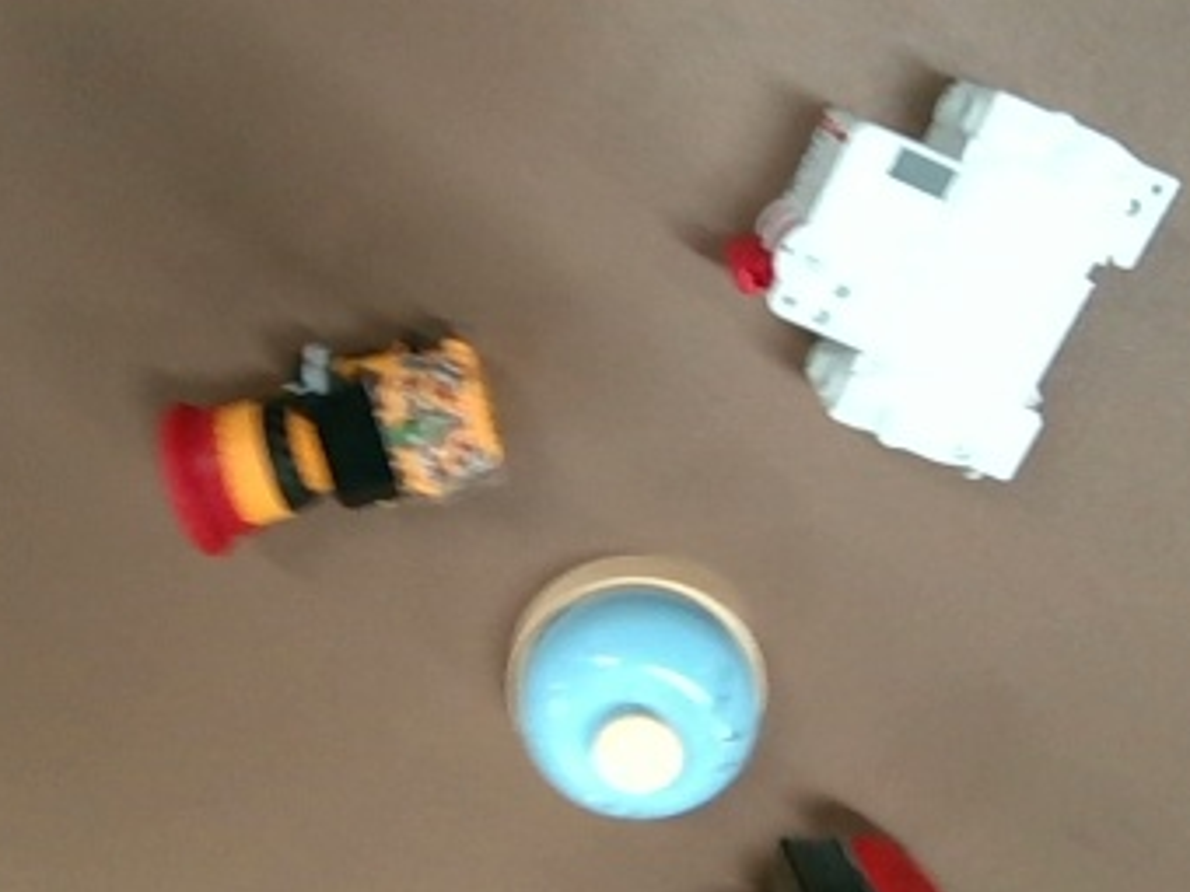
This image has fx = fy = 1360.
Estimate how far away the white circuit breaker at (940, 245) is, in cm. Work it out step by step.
Real size ≈ 7.6 cm
Edge pixels: (840, 421), (1025, 99)
Size in the image = sqrt((1025 - 840)^2 + (421 - 99)^2) = 371 px
Distance = focal length * real size / size in the image = 1360 * 7.6 / 371 = 27.9 cm
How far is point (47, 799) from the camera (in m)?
0.382
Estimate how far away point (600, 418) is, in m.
0.337
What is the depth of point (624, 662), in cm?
31.9
